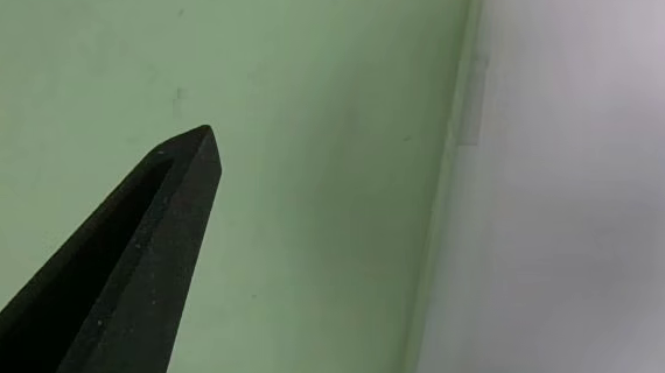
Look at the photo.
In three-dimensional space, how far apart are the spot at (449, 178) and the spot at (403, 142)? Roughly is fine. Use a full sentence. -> The spot at (403, 142) lies at a distance from the spot at (449, 178) of about 2 cm.
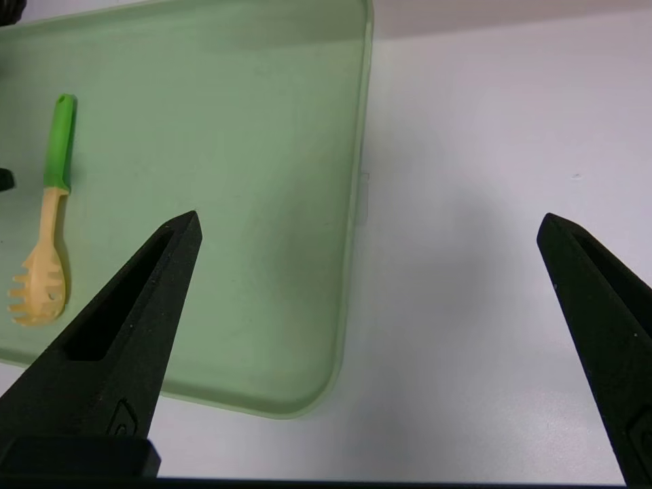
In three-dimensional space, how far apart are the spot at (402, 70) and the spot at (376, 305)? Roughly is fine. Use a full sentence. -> The spot at (376, 305) lies at a distance from the spot at (402, 70) of about 14 cm.
